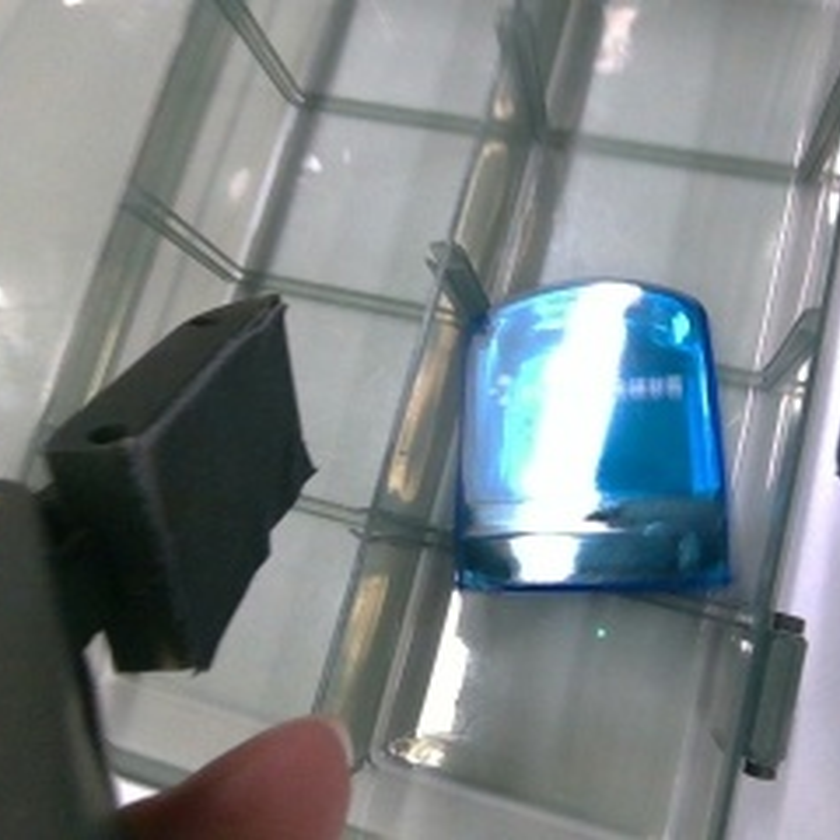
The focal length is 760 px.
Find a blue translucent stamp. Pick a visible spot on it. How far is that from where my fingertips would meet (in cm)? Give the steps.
Where the fingertips would meet: at (555, 387), depth ≈ 10.8 cm
Blue translucent stamp: at (589, 439), depth ≈ 14.8 cm
Ahead = object depth − fingertip depth = 14.8 − 10.8 = 4.0 cm
Right of the fingertips ≈ 0.8 cm
Down from the fingertips ≈ 0.8 cm
Straight-line distance = √(ahead² + right² + down²) = √(4.0² + 0.8² + 0.8²) = 4.2 cm
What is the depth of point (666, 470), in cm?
14.5
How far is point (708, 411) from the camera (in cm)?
14.8
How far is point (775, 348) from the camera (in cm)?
16.4
